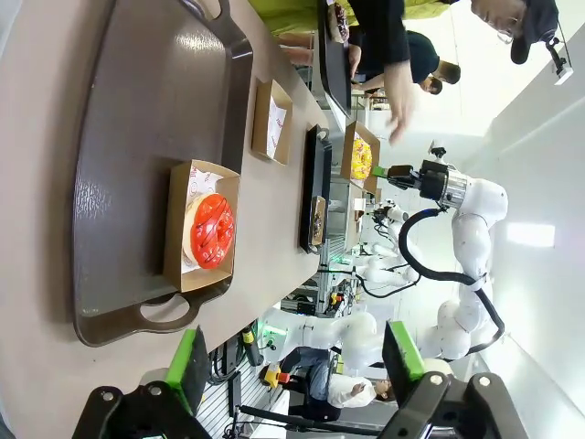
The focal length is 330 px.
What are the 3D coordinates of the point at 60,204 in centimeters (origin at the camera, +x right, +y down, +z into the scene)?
(-18.4, -1.6, 21.8)

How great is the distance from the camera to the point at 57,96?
19.8cm

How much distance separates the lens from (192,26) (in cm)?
35.6

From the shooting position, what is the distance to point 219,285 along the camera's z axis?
46.0cm

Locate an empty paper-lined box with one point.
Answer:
[272,121]

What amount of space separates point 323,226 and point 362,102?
3508 millimetres

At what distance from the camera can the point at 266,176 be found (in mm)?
658

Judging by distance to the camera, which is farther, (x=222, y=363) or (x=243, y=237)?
(x=222, y=363)

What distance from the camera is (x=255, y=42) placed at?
0.54 metres

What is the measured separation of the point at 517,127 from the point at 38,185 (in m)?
3.94

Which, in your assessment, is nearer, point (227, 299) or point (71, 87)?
point (71, 87)

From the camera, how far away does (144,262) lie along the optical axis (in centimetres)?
32.5

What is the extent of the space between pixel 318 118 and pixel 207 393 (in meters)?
0.90

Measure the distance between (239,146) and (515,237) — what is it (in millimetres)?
3434

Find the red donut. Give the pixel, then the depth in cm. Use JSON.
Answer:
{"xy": [211, 230], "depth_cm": 39.0}

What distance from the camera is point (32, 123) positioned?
0.594ft

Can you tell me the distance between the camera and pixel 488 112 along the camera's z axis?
3.75m

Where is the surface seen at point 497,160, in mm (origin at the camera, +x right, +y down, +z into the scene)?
(2532, -783, 3498)

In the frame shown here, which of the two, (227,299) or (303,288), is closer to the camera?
(227,299)
